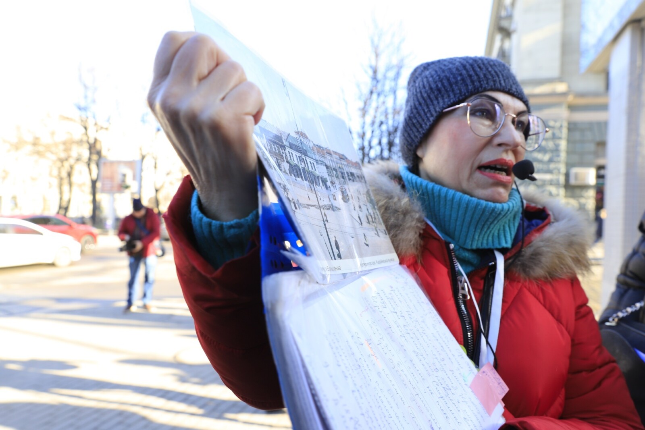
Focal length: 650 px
Input: Please tell me how long the laminated photograph at pixel [311, 169] is. Tell me briefly.
Output: close to 28.6 centimetres
Input: What distance separates the laminated photograph at pixel [311, 169] from the camera? Tell me briefly.
Output: 58.4 centimetres or so.
Input: What's the camera's distance to the eyeglasses? Tell me briefly.
Output: 88.6 centimetres from the camera.
Input: Tell me the actual length of the eyeglasses. Tell me briefly.
Output: Roughly 14.1 centimetres.
